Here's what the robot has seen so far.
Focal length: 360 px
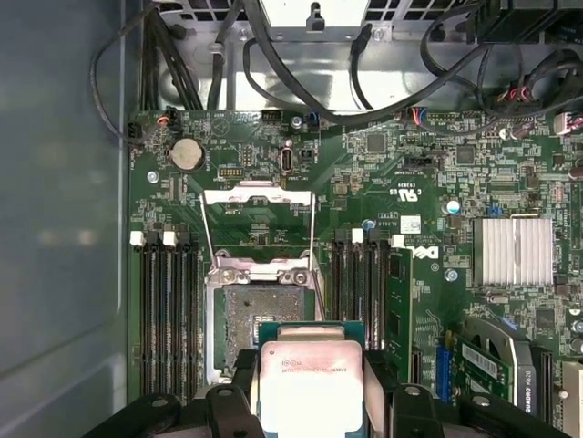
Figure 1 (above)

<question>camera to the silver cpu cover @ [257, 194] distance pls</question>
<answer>Approximately 0.235 m.</answer>
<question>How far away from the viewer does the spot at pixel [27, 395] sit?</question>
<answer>The camera is 0.153 m from the spot at pixel [27, 395].</answer>
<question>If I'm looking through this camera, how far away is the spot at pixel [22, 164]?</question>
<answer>It's about 0.148 m away.</answer>
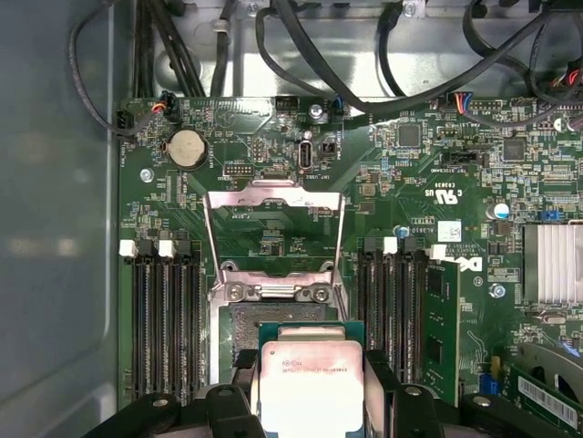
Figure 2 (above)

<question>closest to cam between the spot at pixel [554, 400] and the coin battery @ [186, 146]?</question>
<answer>The spot at pixel [554, 400], I think.</answer>
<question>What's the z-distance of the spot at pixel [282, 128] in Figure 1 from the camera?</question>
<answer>The spot at pixel [282, 128] in Figure 1 sits about 0.237 m away.</answer>
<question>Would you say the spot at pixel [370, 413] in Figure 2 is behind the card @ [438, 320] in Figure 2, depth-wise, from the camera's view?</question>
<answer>No.</answer>
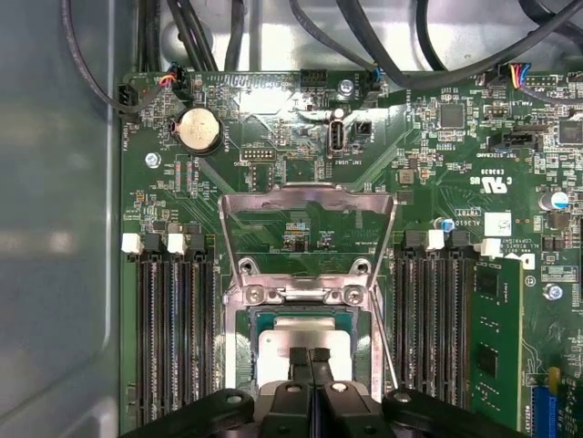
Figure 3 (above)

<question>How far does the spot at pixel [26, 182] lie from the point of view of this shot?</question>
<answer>Somewhere near 0.119 m.</answer>
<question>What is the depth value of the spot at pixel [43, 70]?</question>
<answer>Around 0.126 m.</answer>
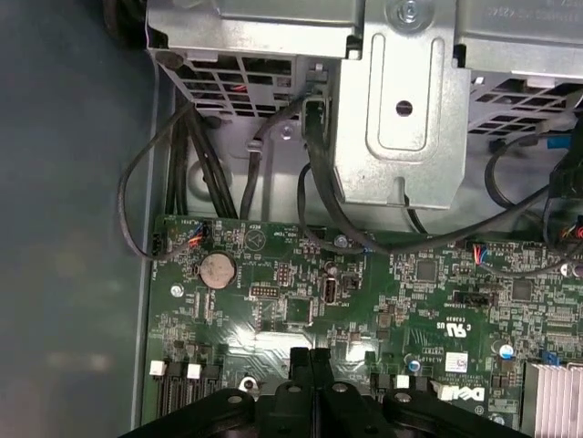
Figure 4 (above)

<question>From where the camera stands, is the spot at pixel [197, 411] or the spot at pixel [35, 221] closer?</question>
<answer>The spot at pixel [197, 411] is closer to the camera.</answer>
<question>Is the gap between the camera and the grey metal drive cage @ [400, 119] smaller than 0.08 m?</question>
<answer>No.</answer>
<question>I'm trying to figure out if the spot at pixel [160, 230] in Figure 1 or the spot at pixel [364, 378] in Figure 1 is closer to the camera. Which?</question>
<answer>The closer one is the spot at pixel [364, 378] in Figure 1.</answer>
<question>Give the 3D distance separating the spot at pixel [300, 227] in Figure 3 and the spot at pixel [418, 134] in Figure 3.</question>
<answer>My estimate is 0.073 m.</answer>
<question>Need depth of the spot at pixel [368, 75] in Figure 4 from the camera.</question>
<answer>Its depth is about 0.132 m.</answer>
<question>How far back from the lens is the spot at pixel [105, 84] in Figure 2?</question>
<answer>It's about 0.192 m away.</answer>
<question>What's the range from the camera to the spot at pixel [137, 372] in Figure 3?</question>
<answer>I'd say 0.174 m.</answer>
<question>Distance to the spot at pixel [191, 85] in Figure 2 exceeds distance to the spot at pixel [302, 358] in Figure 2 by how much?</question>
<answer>That's about 0.064 m.</answer>
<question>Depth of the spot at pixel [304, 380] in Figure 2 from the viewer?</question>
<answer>The camera is 0.148 m from the spot at pixel [304, 380] in Figure 2.</answer>
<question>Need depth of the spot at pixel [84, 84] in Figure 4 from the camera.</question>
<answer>I'd say 0.139 m.</answer>
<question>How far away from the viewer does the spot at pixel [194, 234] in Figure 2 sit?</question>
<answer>0.201 m, roughly.</answer>
